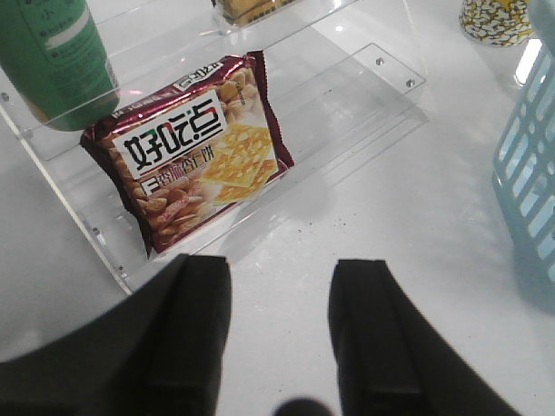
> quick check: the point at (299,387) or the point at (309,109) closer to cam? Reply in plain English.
Closer: the point at (299,387)
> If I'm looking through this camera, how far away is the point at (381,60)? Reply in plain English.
The depth is 20.1 inches.
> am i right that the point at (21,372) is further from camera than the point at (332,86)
No
